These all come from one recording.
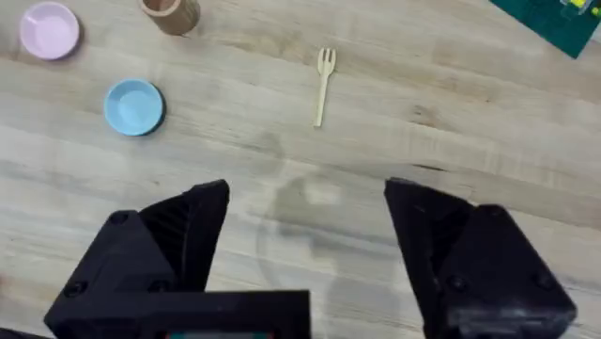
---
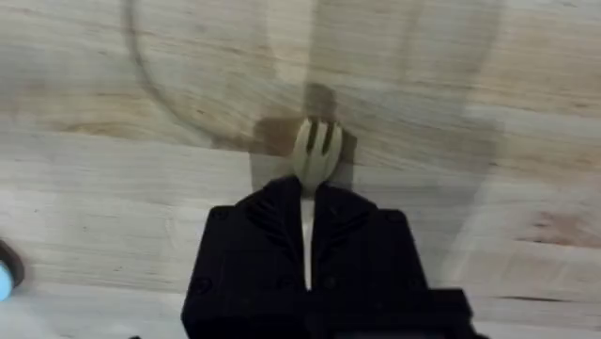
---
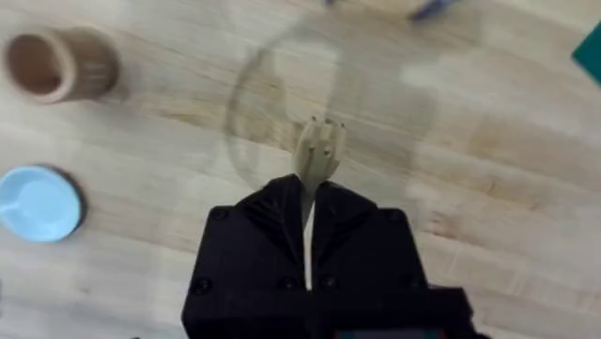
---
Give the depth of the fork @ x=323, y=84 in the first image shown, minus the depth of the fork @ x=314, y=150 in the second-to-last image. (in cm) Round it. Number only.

29

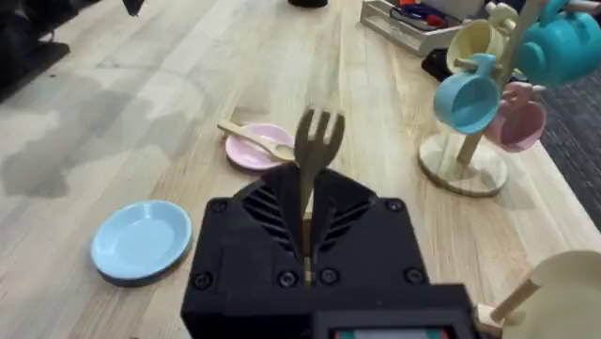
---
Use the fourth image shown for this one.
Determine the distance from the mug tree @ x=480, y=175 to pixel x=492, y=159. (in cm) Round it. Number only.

4

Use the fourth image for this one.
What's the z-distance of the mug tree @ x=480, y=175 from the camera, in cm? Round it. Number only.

38

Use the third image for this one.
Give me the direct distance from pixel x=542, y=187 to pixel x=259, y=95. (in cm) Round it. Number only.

31

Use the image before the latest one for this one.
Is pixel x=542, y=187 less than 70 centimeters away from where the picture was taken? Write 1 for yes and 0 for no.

1

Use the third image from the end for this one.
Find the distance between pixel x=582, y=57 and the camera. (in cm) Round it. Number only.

16

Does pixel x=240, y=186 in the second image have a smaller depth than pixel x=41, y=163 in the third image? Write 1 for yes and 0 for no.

1

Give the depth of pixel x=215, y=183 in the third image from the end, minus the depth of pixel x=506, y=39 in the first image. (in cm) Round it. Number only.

-30

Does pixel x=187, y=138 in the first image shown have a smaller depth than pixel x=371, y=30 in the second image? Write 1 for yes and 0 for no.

0

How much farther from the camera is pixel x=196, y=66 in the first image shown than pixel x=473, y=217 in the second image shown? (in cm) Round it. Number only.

27

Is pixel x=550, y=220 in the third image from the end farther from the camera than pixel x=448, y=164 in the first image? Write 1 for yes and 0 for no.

0

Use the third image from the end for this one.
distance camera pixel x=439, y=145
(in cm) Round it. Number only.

19

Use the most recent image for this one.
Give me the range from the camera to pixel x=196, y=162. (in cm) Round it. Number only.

38

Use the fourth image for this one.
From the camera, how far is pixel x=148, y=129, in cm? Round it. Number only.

41

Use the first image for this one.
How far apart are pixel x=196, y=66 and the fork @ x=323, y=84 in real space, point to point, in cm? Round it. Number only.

18

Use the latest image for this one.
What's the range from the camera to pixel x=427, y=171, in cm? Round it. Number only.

38

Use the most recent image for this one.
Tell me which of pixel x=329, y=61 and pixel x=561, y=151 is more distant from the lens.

pixel x=561, y=151

